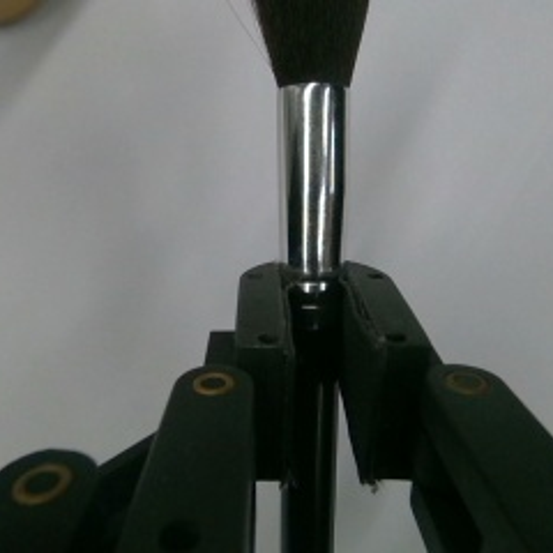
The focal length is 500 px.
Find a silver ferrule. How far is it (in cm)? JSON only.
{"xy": [312, 100], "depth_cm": 7.8}
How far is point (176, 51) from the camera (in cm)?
18.4
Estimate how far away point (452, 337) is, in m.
0.160
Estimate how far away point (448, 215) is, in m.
0.167
